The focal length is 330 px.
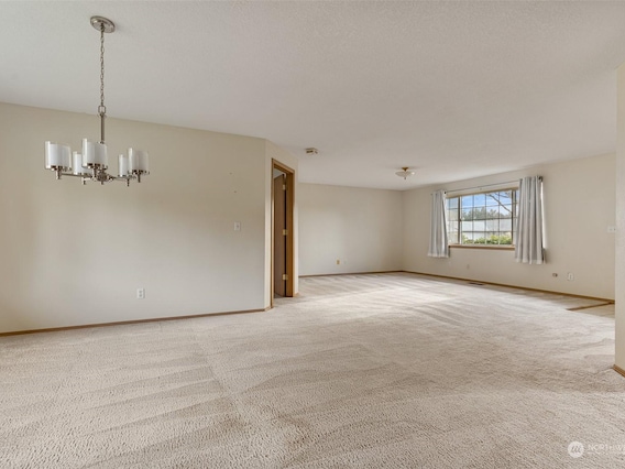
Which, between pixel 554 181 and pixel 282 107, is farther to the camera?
pixel 554 181

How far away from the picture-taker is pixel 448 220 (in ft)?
27.5

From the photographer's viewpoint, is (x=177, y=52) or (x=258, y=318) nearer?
(x=177, y=52)

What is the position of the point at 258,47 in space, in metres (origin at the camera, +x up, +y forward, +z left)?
(1.33, 2.31, 0.39)

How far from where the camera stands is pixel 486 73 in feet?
8.97

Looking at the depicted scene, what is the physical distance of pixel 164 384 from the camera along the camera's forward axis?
2231 mm

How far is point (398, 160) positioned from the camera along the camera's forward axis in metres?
5.79

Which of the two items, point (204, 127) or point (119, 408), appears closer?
point (119, 408)

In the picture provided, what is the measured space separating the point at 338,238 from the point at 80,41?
274 inches

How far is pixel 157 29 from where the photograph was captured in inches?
82.6

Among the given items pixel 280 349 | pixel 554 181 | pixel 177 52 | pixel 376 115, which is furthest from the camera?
pixel 554 181

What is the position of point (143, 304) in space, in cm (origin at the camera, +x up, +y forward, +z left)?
(-84, 380, 202)

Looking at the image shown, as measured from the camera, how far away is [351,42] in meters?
2.27

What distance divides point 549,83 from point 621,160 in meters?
0.88

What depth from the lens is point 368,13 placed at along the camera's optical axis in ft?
6.51

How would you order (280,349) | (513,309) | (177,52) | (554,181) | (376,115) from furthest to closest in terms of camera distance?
(554,181), (513,309), (376,115), (280,349), (177,52)

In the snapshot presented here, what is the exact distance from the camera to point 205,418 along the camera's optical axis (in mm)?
1835

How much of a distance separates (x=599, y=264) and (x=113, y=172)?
729cm

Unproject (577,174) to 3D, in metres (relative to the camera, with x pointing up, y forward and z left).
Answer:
(1.02, 5.81, -4.51)

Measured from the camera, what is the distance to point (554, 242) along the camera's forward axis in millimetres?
6157

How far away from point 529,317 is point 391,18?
13.0 ft

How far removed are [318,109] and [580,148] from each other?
4.30m

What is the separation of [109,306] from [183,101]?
2.44 metres
